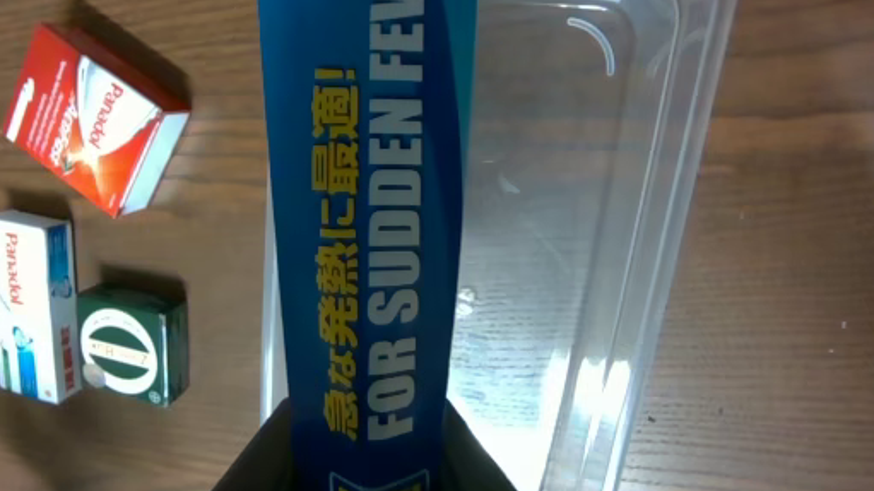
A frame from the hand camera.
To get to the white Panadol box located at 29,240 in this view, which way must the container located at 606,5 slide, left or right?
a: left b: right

a

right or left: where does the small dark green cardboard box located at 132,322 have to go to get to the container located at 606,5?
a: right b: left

a

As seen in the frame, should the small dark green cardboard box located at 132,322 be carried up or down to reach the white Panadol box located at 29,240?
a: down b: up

b

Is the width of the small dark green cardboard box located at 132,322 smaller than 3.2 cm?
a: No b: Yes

a

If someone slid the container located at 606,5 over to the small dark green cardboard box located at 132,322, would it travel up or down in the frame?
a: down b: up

a

